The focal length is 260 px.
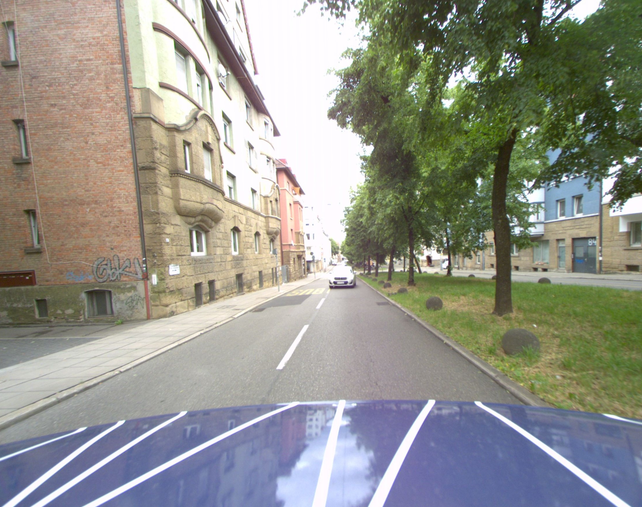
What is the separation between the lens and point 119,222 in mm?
9998

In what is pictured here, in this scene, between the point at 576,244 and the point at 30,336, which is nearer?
the point at 30,336

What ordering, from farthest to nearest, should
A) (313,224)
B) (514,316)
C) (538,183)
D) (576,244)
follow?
(313,224), (576,244), (514,316), (538,183)

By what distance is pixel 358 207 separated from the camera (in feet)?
94.7

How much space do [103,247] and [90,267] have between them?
89 cm

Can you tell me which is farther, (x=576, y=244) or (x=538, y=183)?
(x=576, y=244)

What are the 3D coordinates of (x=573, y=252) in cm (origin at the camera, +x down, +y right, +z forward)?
(-6, 2046, 1975)

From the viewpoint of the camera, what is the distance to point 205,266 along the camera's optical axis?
1269 cm

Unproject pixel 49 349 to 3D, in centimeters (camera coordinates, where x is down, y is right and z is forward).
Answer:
(240, -666, 701)

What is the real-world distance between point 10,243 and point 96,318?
3774 mm

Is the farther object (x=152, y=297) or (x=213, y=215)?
(x=213, y=215)

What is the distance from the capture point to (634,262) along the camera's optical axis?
50.0 feet

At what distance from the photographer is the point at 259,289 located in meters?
19.9

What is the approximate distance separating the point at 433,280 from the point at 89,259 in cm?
1789

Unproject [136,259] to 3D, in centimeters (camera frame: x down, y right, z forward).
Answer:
(23, -645, 995)

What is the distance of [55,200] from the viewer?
400 inches

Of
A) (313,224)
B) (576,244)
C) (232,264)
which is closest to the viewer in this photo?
(232,264)

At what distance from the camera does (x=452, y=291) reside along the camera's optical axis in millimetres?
10332

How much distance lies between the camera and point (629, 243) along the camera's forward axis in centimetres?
1561

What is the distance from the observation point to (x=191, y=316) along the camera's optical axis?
10532mm

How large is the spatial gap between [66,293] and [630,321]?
15584 mm

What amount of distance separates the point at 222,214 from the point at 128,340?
25.0ft

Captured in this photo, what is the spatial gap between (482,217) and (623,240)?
12.0m
